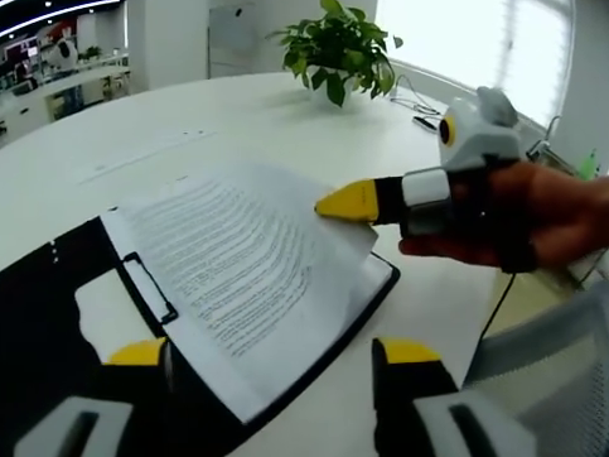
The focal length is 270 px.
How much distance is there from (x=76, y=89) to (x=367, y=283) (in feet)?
15.79

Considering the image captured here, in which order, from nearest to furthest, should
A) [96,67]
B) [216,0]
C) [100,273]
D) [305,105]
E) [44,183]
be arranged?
1. [100,273]
2. [44,183]
3. [305,105]
4. [216,0]
5. [96,67]

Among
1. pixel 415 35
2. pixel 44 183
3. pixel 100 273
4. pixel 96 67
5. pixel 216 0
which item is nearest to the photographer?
pixel 100 273

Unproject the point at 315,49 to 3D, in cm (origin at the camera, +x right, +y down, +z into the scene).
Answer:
(4.8, -51.8, 65.0)

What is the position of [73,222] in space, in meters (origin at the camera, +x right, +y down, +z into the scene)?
(-0.314, -0.005, 0.263)

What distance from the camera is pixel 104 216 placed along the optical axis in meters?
0.27

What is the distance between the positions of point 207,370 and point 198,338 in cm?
2.9

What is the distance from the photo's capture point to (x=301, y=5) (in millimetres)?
1986

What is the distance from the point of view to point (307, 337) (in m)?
0.21

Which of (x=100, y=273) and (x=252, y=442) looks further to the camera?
(x=100, y=273)

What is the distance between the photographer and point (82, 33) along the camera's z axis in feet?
10.62

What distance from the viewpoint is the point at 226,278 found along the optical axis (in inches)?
9.43

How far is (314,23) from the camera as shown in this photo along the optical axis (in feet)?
2.03

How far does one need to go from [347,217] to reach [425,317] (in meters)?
0.15

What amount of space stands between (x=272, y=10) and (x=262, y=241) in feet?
9.94

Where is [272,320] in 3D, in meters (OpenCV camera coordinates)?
(-0.025, 0.077, 0.214)

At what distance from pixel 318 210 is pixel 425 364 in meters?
0.14

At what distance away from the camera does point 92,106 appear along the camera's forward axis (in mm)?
3053

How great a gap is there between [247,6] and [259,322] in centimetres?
336.9

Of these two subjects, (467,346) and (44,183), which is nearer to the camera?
(467,346)

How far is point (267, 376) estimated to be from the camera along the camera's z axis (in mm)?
177

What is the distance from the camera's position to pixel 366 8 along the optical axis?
1.73m

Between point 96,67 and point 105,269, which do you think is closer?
point 105,269
